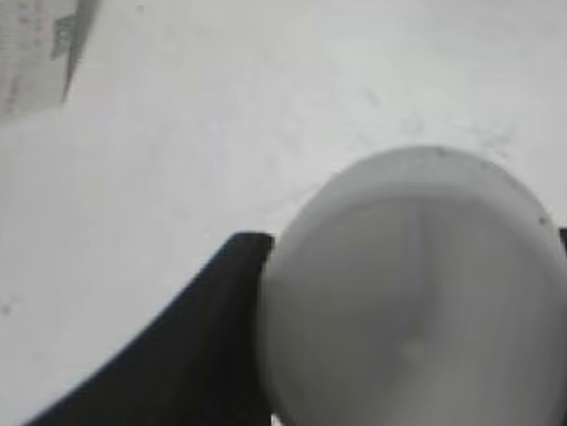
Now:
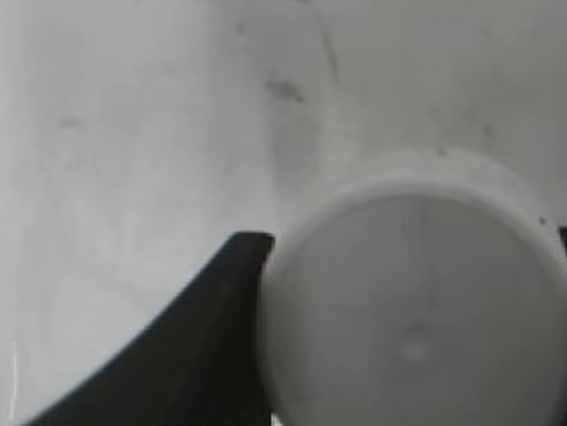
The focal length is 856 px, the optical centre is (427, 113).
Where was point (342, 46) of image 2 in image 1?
out of view
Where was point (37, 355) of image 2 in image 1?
out of view
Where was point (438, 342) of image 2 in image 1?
moved
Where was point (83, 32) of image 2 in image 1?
out of view
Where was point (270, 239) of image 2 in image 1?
on the gripper
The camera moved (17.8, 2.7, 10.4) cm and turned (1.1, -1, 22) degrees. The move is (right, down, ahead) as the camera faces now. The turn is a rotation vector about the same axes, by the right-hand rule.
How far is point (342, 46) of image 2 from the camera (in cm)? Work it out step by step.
Match in image 1: out of view, so can't triangulate
Estimated depth ≈ 12.9 cm
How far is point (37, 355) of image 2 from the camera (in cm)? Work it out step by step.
Match in image 1: out of view, so can't triangulate
Estimated depth ≈ 14.6 cm
